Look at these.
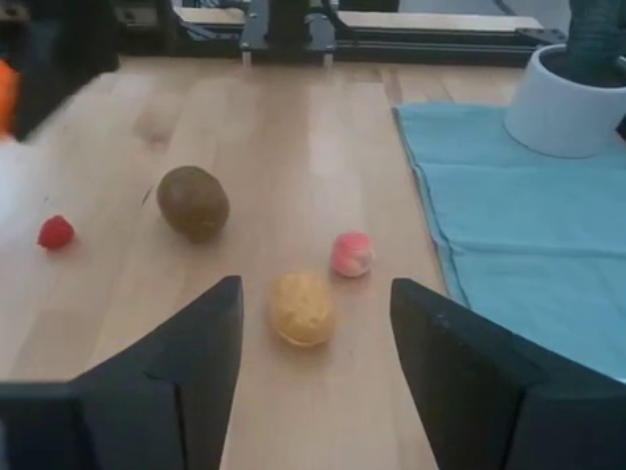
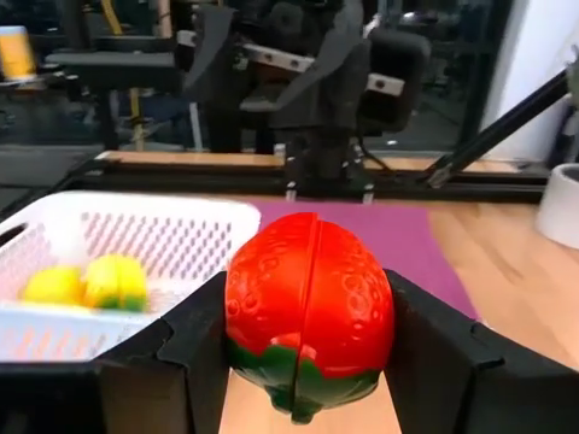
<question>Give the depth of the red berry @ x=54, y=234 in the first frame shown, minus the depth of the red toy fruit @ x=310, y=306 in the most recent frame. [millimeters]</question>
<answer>255mm</answer>
